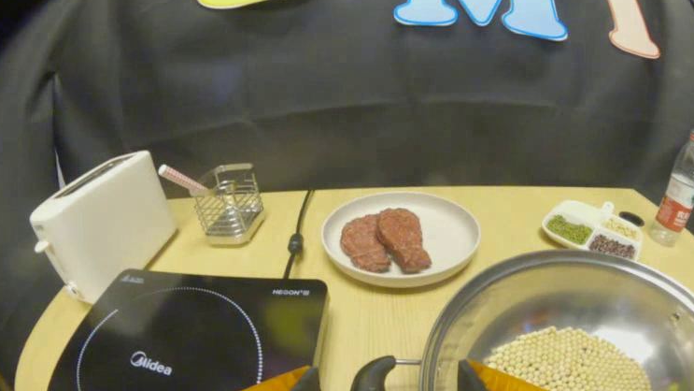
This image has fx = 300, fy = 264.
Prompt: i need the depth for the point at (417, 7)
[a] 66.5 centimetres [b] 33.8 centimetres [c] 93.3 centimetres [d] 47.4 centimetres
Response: [d]

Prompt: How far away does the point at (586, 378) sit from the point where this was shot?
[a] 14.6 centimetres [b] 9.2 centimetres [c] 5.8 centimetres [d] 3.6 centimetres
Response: [a]

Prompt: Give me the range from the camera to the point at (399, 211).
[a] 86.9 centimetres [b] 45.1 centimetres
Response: [b]

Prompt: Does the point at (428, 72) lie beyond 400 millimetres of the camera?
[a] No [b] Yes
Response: [b]

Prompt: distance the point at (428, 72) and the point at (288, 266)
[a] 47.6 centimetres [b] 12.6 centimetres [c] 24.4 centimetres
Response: [a]

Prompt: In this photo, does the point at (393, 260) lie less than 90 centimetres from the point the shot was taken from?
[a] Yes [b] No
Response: [a]

